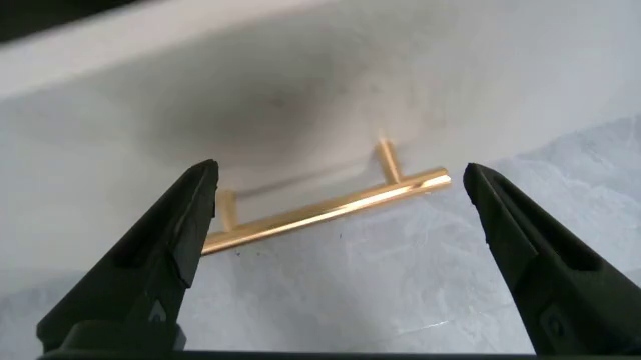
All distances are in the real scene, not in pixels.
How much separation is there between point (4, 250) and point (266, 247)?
1.307ft

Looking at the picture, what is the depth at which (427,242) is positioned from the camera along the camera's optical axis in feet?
1.980

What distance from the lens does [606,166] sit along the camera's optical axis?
604mm

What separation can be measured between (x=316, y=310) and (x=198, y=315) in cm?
23.7

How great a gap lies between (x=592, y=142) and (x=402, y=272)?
448mm

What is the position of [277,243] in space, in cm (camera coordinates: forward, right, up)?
(64.9, -8.1, -12.5)

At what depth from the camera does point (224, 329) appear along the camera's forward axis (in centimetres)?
62.2

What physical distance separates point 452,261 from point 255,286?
37.3 centimetres

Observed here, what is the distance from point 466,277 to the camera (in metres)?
0.579

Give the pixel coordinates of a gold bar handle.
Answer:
(331,208)

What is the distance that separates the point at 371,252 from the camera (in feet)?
2.010

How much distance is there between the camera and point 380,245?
61.3 cm

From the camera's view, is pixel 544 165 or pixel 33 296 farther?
pixel 544 165

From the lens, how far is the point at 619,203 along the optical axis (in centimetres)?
58.3

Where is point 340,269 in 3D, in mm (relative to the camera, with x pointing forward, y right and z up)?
(614, 40, -168)

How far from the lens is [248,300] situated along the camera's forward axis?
2.066 ft
